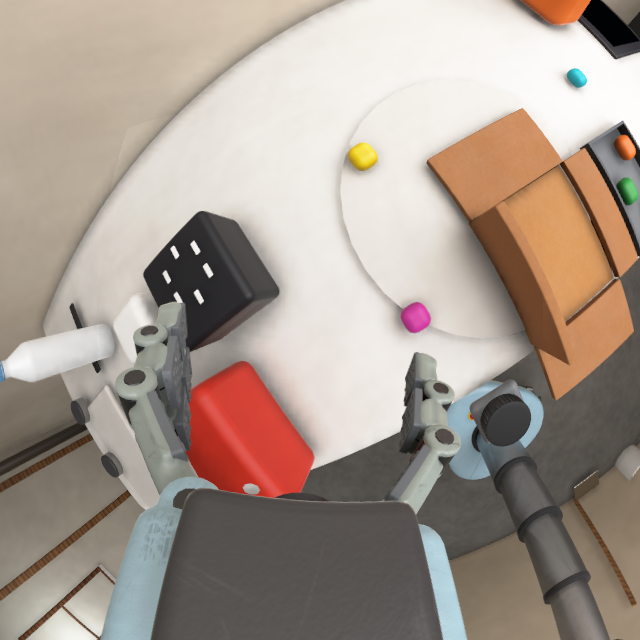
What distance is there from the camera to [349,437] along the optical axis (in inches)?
15.17

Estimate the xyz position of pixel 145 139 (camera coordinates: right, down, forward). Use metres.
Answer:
(-0.319, -0.330, 0.377)

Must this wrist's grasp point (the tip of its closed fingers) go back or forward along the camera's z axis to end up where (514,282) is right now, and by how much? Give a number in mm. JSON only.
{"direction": "forward", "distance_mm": 119}

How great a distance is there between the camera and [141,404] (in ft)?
0.227

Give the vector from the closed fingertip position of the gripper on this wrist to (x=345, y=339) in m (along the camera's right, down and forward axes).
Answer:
(0.043, 0.007, 0.220)

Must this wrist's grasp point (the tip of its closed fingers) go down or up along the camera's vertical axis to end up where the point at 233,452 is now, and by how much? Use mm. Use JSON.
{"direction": "down", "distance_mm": 128}

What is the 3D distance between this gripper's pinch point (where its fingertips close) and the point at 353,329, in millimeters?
222

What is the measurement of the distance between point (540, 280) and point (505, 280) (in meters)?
0.080

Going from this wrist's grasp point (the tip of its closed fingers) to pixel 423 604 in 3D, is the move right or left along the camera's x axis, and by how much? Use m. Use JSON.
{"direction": "right", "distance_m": 0.022}

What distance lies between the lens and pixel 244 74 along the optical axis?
33.5cm

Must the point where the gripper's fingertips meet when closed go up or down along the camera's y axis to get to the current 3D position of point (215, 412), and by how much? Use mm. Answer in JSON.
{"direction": "down", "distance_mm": 82}

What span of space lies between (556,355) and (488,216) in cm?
16.9

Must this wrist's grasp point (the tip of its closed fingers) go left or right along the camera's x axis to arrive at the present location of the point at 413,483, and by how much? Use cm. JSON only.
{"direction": "right", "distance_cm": 3.9}

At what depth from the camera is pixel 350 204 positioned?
0.329 m

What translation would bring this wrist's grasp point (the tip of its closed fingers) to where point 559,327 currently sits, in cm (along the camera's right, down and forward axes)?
(24.4, -1.1, 6.4)

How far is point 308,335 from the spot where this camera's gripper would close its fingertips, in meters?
0.231

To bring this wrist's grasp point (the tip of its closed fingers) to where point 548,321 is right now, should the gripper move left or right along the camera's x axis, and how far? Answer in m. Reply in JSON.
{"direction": "right", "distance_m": 0.241}

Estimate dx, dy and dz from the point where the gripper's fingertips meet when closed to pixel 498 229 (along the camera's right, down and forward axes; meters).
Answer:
(0.185, -0.106, 0.086)

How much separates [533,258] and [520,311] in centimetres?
10.4

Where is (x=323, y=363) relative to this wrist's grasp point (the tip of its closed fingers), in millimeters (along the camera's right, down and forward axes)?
(15, 40, 232)
